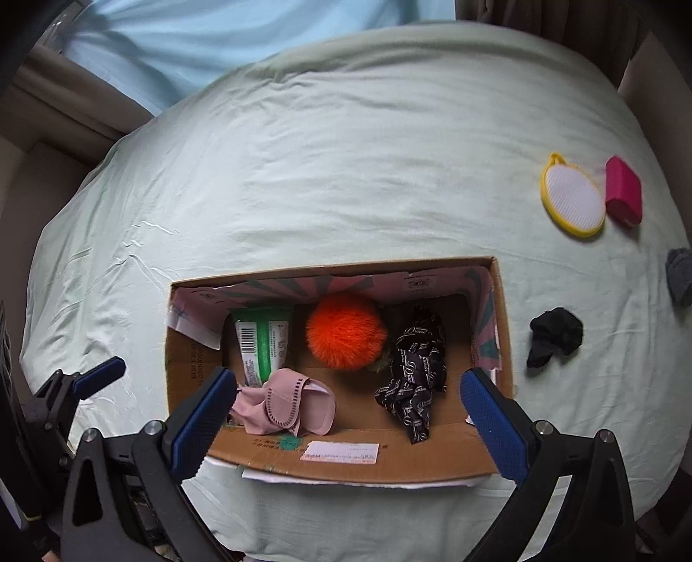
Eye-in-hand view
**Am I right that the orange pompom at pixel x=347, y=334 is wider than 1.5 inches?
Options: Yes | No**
Yes

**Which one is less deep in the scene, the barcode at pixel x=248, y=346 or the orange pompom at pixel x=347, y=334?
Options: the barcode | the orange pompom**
the orange pompom

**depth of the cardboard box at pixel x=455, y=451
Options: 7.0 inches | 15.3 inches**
7.0 inches

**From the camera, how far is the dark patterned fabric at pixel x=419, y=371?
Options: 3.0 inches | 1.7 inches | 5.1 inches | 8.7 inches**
8.7 inches

